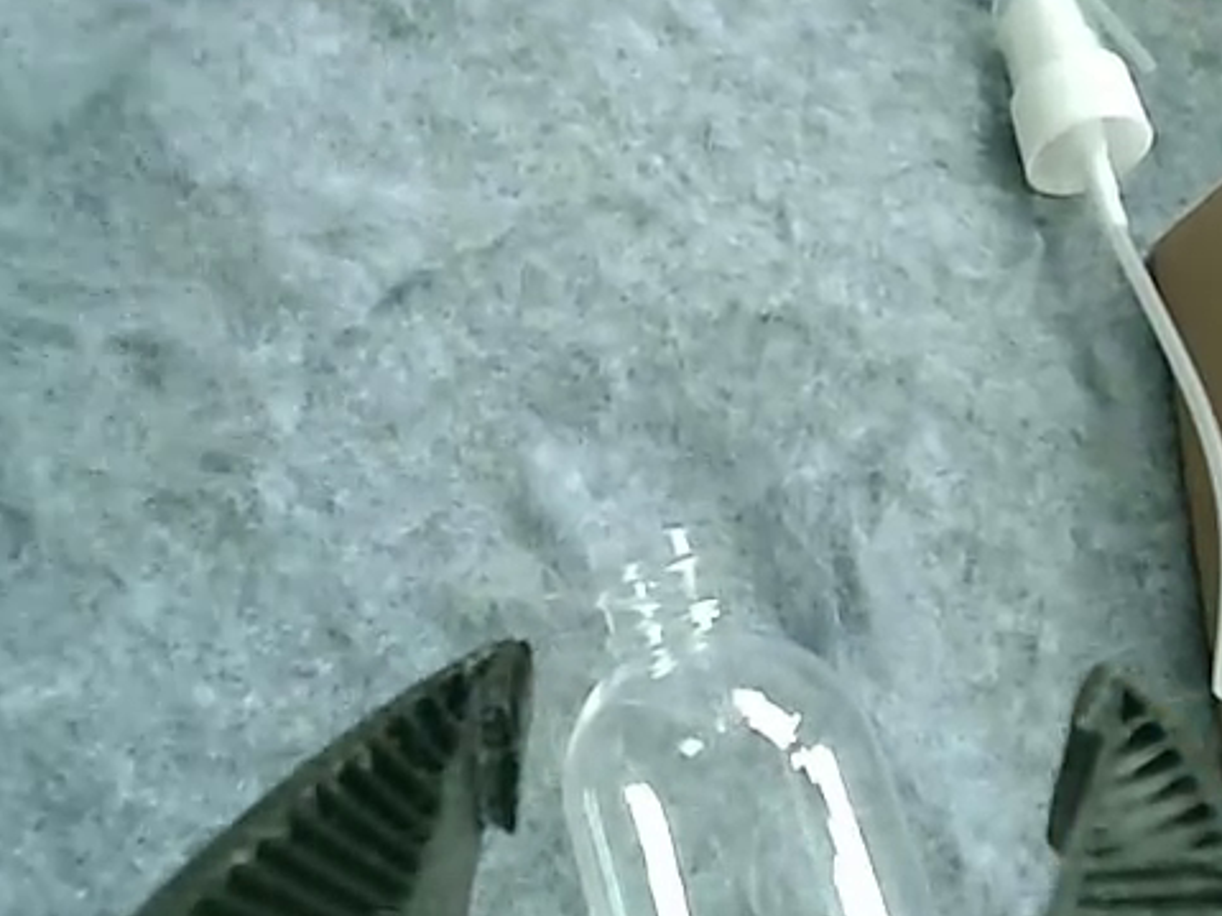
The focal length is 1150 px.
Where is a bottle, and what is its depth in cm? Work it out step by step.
Pixel: (761, 909)
Endpoints: (578, 859), (886, 777)
Size in the image = sqrt((886 - 578)^2 + (859 - 777)^2) = 319 px
Actual size ≈ 4.9 cm
Distance = focal length * actual size / size in the image = 1150 * 4.9 / 319 = 17.7 cm
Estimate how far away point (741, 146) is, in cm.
21.1
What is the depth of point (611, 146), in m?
0.203
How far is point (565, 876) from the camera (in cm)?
16.0
